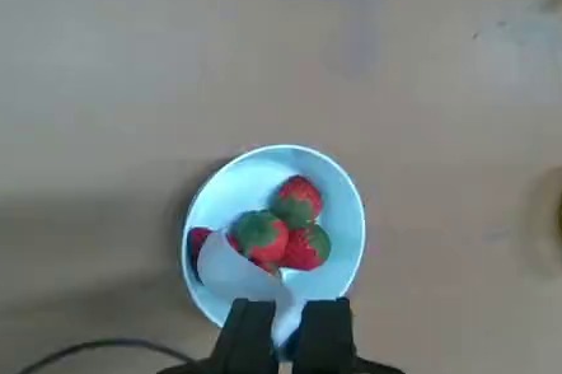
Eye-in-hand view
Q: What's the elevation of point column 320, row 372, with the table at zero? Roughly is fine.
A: Approx. 22 cm
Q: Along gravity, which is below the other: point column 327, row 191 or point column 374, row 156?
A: Point column 374, row 156
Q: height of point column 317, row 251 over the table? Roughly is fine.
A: Approx. 4 cm
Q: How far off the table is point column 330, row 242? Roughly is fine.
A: Approx. 3 cm
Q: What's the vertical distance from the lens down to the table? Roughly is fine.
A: Approx. 31 cm
